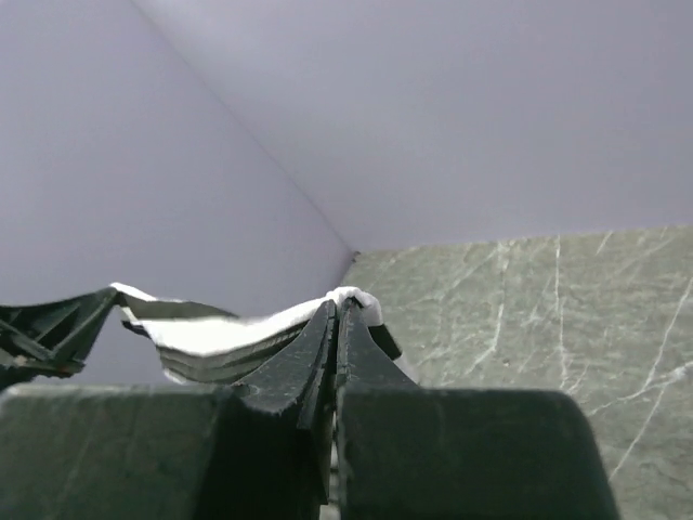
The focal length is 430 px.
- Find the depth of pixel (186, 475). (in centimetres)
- 3.0 cm
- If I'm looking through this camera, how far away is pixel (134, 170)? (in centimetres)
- 83.6 cm
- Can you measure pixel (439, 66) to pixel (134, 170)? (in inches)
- 23.9 in
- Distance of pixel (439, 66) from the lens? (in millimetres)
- 669 mm
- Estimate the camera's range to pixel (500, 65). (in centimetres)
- 62.3 cm
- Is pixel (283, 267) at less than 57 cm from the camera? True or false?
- false
